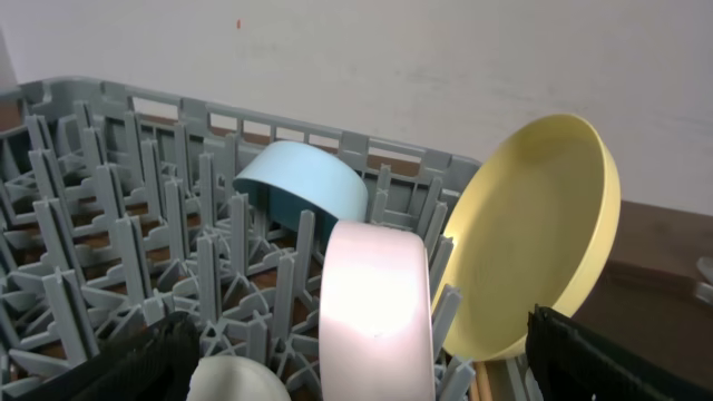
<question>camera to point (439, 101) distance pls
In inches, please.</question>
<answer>22.8 in</answer>
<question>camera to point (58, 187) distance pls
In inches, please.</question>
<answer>11.7 in</answer>
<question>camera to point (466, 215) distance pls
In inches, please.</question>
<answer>13.2 in</answer>
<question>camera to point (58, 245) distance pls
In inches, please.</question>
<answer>9.6 in</answer>
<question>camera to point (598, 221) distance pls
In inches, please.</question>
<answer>7.4 in</answer>
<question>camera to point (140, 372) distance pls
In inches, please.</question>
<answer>2.9 in</answer>
